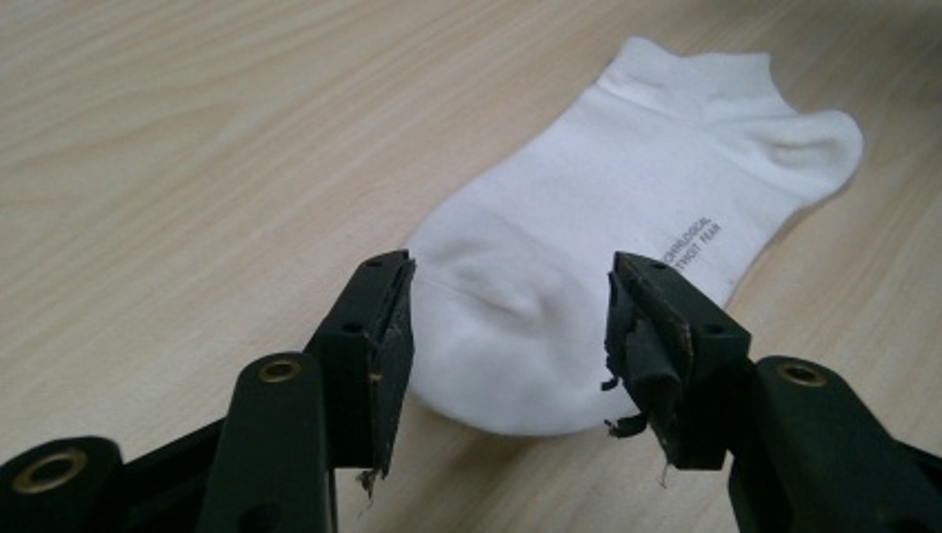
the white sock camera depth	17.5 cm
